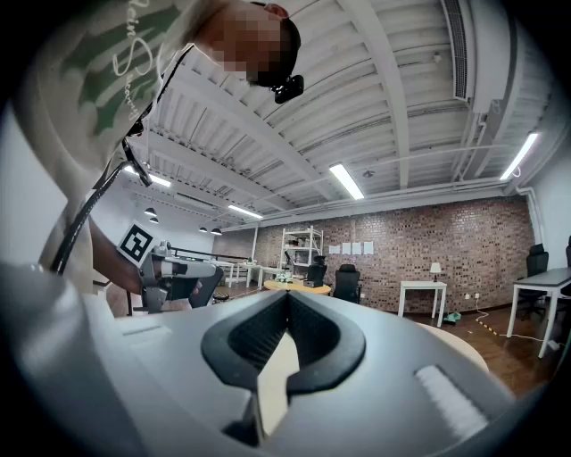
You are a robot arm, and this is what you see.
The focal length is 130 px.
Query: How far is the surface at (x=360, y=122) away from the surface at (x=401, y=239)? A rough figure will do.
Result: 2.5 m
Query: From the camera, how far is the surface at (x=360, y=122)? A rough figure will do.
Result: 1.5 m
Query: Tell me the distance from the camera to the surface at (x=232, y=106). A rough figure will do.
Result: 1.3 m
